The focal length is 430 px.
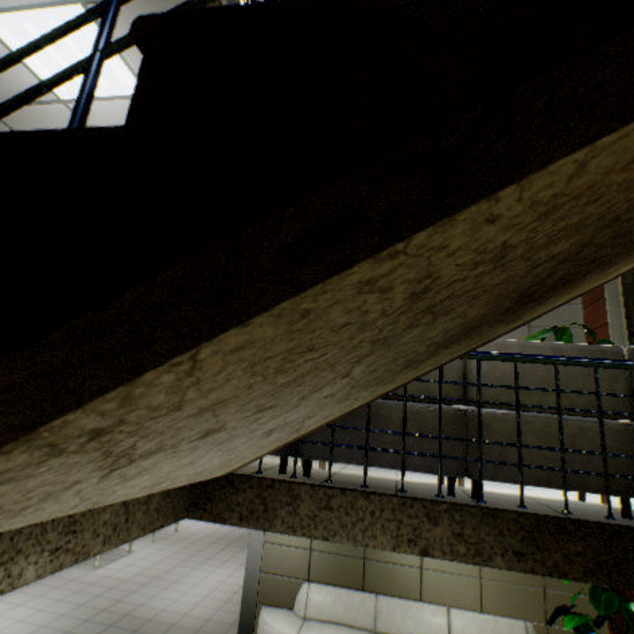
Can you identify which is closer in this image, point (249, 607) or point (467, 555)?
point (467, 555)

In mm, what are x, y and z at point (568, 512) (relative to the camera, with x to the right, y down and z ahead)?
(1557, 1196, 2799)

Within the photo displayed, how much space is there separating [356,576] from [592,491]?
255 inches

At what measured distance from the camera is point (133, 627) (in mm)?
8248

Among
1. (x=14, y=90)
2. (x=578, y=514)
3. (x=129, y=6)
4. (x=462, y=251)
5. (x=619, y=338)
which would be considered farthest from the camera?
(x=619, y=338)

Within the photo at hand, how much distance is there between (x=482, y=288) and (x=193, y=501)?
2524 mm

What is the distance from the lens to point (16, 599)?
8.81 metres

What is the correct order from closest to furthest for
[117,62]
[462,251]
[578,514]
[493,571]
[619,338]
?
1. [462,251]
2. [578,514]
3. [117,62]
4. [619,338]
5. [493,571]

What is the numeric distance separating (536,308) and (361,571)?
7.46 metres

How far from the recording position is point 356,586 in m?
8.16

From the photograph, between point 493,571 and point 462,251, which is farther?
point 493,571

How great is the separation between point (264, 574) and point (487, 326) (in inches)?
321

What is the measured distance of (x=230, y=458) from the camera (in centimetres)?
222

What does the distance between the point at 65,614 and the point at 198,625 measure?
98.4 inches

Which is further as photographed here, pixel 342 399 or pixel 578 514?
pixel 578 514

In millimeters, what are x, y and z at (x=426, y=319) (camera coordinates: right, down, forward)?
(317, 3, 1266)

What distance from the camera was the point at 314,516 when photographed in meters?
2.81

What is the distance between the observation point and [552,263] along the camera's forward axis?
1361 millimetres

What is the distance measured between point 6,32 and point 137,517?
13.2ft

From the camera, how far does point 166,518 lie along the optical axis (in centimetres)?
268

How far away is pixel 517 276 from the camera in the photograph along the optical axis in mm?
1302

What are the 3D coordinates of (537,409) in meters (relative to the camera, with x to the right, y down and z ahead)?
(1.53, 0.63, 3.07)

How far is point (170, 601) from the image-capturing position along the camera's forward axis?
9.53 meters
